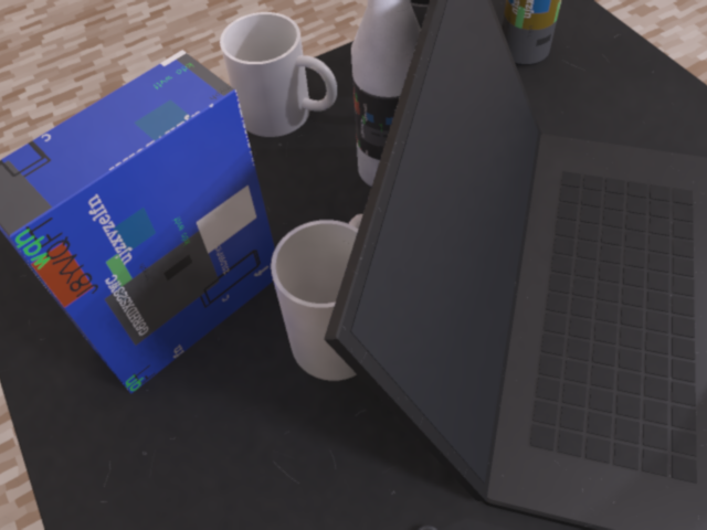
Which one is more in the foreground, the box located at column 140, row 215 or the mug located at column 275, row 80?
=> the box
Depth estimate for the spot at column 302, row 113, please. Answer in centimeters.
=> around 68.7 centimeters
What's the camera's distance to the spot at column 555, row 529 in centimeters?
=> around 47.0 centimeters
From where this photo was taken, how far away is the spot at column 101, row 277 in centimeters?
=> around 43.6 centimeters
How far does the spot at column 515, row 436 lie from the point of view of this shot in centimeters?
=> around 49.5 centimeters
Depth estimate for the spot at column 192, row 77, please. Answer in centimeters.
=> around 43.1 centimeters
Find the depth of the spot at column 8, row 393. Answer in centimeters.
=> around 54.5 centimeters
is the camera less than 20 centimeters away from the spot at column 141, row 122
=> no
